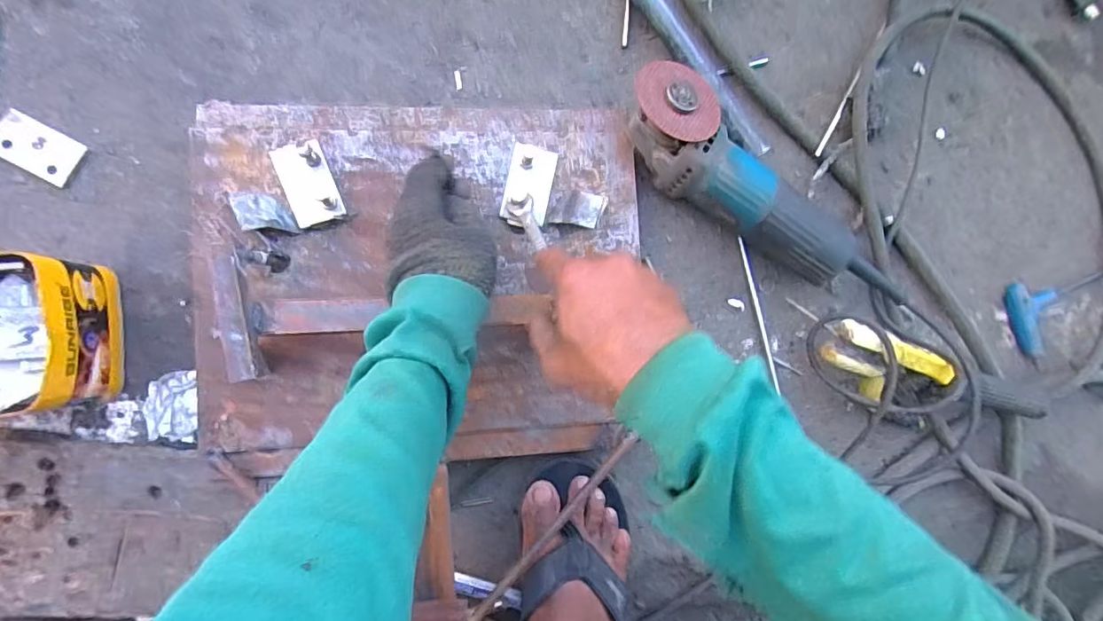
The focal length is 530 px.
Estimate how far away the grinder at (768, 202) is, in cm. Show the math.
Endpoints: (663, 60), (902, 306)
True size: about 32.3 cm
Apparent size = sqrt((902 - 663)^2 + (306 - 60)^2) = 343 px
Depth = focal length * true size / apparent size = 530 * 32.3 / 343 = 49.9 cm
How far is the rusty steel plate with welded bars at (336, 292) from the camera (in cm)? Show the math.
Endpoints: (191, 247), (641, 247)
True size: about 37.5 cm
Apparent size = 641 - 191 = 450 px
Depth = focal length * true size / apparent size = 530 * 37.5 / 450 = 44.2 cm
